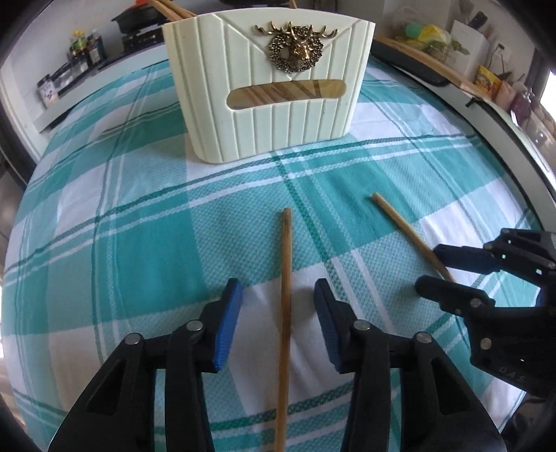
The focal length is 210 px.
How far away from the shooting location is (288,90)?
13.4 centimetres

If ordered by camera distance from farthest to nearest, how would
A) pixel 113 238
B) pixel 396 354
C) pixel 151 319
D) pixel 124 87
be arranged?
pixel 124 87, pixel 113 238, pixel 151 319, pixel 396 354

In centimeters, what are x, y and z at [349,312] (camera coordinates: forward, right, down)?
(8.7, 3.3, 3.7)

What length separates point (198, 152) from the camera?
0.554ft

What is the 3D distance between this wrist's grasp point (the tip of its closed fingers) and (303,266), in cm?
2.1

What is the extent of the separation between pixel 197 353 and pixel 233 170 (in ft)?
0.464

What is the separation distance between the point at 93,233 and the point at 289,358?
0.184 m

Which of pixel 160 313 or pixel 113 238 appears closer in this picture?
pixel 160 313

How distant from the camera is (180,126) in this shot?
8.07 inches

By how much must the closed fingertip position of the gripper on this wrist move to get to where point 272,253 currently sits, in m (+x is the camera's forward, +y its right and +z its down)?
(0.004, -0.002, -0.020)

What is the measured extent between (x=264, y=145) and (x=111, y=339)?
0.192 meters

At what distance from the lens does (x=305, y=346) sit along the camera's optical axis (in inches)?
4.21

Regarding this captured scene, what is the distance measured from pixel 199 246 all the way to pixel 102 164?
0.180m

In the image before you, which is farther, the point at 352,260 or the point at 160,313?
the point at 352,260

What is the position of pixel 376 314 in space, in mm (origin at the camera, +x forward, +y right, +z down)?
(115, 62, 52)

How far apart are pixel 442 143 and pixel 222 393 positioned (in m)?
0.357

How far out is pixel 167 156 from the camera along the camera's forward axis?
0.180m

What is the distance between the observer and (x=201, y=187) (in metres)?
0.160

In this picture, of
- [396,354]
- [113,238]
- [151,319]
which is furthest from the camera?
[113,238]

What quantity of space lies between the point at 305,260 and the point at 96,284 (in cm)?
15.9

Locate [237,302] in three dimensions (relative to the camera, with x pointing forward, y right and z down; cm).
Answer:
(10.8, -2.1, 3.8)

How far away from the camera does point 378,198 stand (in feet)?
0.516

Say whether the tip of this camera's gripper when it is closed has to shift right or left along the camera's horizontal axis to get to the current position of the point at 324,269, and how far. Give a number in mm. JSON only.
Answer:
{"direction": "right", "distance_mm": 30}

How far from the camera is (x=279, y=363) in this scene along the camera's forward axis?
10.2 cm

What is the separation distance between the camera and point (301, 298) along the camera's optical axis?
0.398 feet

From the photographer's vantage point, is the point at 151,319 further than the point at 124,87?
No

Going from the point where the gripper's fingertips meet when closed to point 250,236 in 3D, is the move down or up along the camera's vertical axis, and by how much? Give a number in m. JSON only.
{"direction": "up", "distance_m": 0.031}
